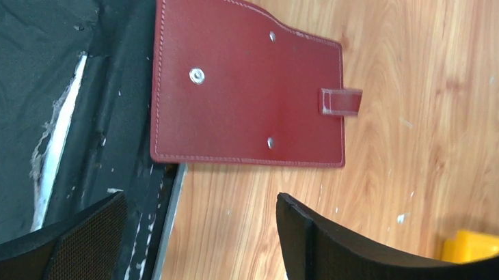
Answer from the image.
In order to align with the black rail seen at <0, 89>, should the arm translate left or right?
left

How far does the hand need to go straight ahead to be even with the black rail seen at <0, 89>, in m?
0.042 meters

